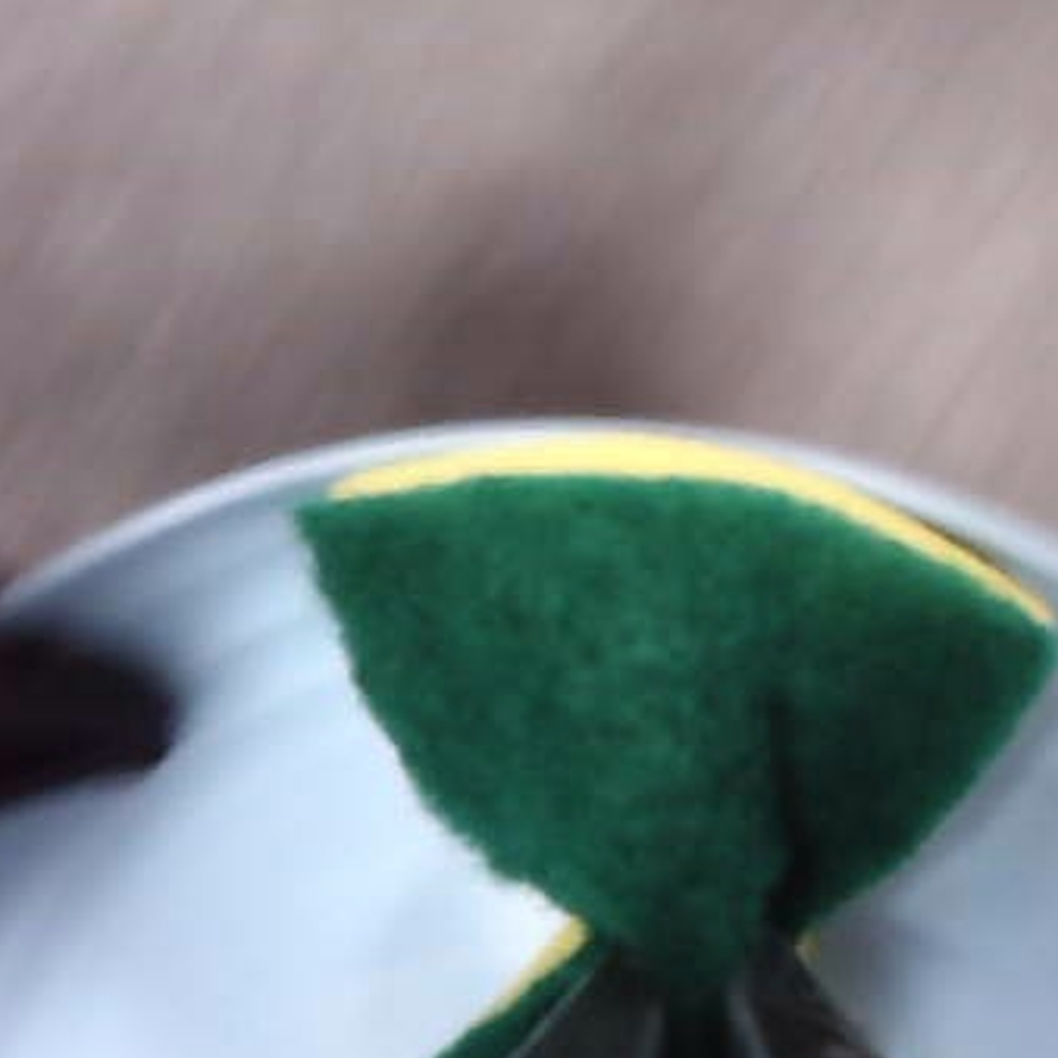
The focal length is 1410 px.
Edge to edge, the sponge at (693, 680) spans 2.4 in.
